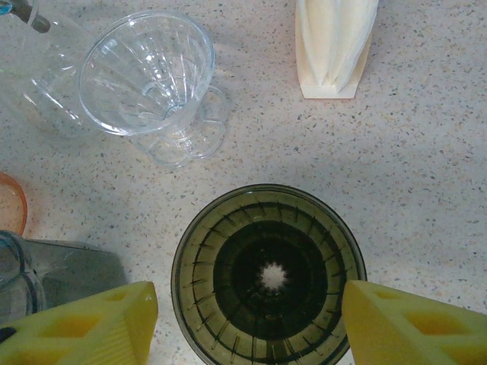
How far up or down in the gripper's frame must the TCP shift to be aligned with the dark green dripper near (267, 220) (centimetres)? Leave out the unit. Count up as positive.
-3.5
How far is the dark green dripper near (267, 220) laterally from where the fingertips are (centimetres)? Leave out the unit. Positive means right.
1.3
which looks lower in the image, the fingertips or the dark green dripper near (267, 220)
the fingertips
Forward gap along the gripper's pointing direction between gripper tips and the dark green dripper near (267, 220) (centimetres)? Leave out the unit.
9.7
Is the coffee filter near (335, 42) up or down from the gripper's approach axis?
up
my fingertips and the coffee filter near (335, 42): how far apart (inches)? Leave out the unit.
8.4
